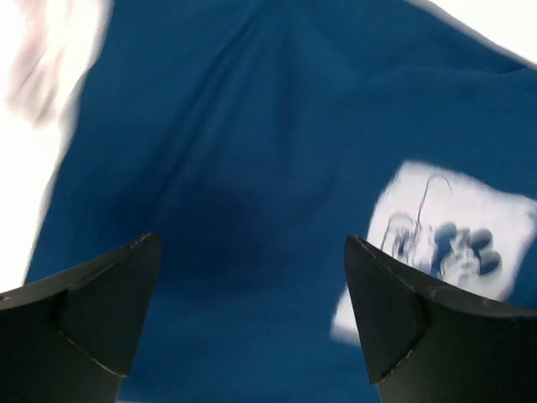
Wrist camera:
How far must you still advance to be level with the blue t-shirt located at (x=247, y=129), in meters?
Along where the gripper points, the separation between its tips and the blue t-shirt located at (x=247, y=129) is 0.114 meters.

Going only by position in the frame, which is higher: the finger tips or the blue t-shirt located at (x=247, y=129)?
In the frame, the blue t-shirt located at (x=247, y=129) appears higher than the finger tips.

